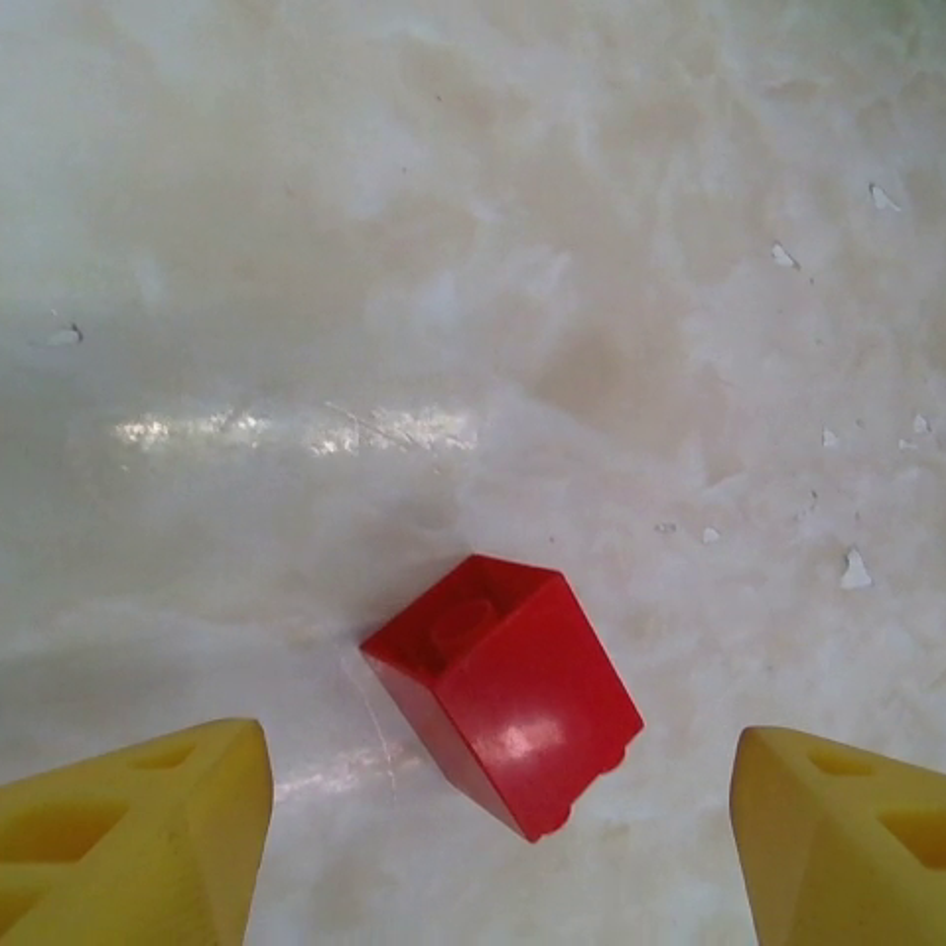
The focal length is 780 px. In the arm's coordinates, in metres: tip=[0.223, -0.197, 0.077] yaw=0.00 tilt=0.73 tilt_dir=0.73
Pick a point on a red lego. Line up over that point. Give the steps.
Red lego: pixel (493, 661)
Where the gripper would land: (314, 659)
Offset right in the picture ~ 0.020 m
Offset up in the picture ~ 0.004 m
Picture right, in the arm's axes = (cos(yaw), sin(yaw)) = (cos(0.00), sin(0.00)) = (1.000, 0.000)
Picture up, in the arm's axes = (-sin(yaw), cos(yaw)) = (0.000, 1.000)
Move = offset right * picture right + offset up * picture up = 0.020 * (1.000, 0.000) + 0.004 * (0.000, 1.000) = (0.020, 0.004) m
Goal = tip + move = (0.223, -0.197) + (0.020, 0.004) = (0.243, -0.193) m
Length of the move = sqrt(0.020**2 + 0.004**2) = 0.02040 m
Lined up before moving (within 0.02 m)? 0.02040 >= 0.02, so no
